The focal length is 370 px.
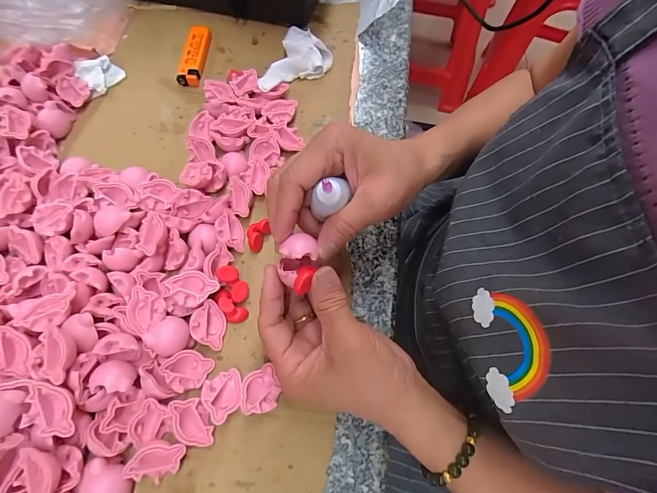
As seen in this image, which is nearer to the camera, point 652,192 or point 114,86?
point 652,192

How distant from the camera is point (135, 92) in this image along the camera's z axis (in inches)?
15.73

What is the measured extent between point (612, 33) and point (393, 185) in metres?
0.141

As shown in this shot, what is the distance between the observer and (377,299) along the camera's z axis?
1.039 ft

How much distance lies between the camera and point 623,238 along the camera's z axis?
0.172 m

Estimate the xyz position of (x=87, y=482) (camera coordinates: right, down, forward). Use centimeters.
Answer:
(-15.0, 14.7, 23.5)

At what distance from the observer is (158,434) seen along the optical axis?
0.851 feet

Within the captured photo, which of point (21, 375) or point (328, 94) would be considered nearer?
point (21, 375)

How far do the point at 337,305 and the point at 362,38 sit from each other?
37.3 cm

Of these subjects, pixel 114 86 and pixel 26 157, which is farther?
pixel 114 86

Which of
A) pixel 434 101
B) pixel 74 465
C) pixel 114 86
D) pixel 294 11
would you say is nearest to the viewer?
pixel 74 465

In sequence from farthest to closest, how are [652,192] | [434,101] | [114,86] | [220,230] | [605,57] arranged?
[434,101]
[114,86]
[220,230]
[605,57]
[652,192]

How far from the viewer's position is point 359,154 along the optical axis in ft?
0.793

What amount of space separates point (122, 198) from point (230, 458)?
0.772 feet

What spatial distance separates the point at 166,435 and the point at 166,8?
48.2 cm

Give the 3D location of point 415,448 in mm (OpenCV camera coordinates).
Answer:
(55, 127, 236)

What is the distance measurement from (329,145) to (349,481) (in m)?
0.231

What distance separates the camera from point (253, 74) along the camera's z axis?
400 millimetres

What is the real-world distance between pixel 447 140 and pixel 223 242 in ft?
0.655

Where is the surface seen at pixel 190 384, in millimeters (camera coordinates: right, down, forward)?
(-100, 100, 274)

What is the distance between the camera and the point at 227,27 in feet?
1.481

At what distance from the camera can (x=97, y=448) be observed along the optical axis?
24.2cm

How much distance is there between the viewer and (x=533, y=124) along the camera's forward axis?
0.775 ft
